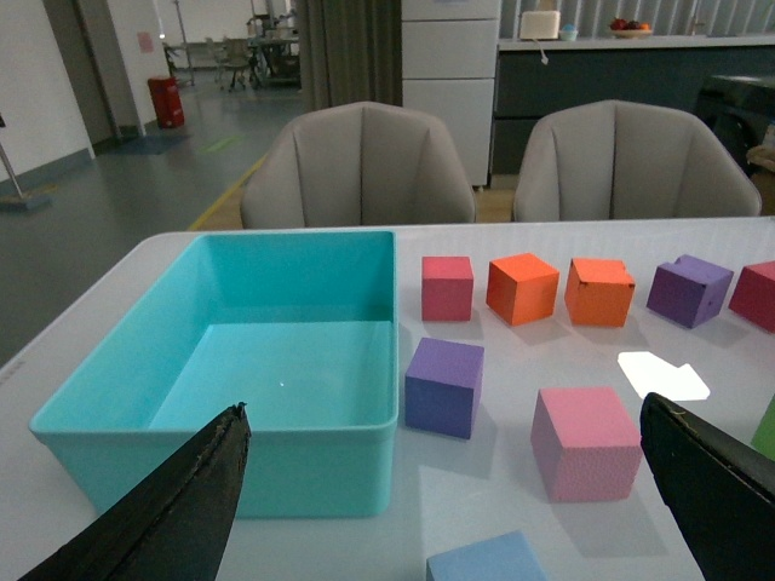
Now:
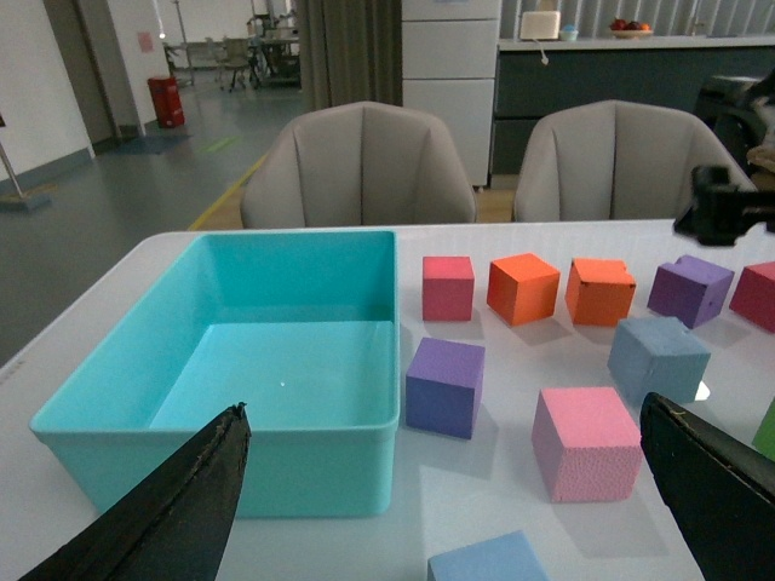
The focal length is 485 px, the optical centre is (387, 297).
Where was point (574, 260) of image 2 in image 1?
[573, 260]
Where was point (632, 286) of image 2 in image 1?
[632, 286]
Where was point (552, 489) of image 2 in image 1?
[551, 489]
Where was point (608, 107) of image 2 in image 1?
[608, 107]
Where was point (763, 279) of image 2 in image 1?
[763, 278]
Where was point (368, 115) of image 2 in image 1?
[368, 115]
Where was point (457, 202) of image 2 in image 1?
[456, 202]
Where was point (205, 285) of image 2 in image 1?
[204, 285]
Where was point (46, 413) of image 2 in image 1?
[46, 413]
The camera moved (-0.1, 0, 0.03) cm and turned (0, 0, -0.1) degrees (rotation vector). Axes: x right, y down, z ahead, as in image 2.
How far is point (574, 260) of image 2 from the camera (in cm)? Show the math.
Match in image 1: (573, 260)
Lens distortion: small
Without the rotation = (573, 260) rotated by (0, 0, 0.1) degrees = (573, 260)
Parallax in x = 573 - 574 = -1 px, too small to triangulate
Depth by eye ~ 57.4 cm
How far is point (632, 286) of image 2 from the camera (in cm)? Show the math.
Match in image 1: (632, 286)
Lens distortion: small
Without the rotation = (632, 286) rotated by (0, 0, 0.1) degrees = (632, 286)
Parallax in x = 632 - 632 = 0 px, too small to triangulate
Depth by eye ~ 52.7 cm
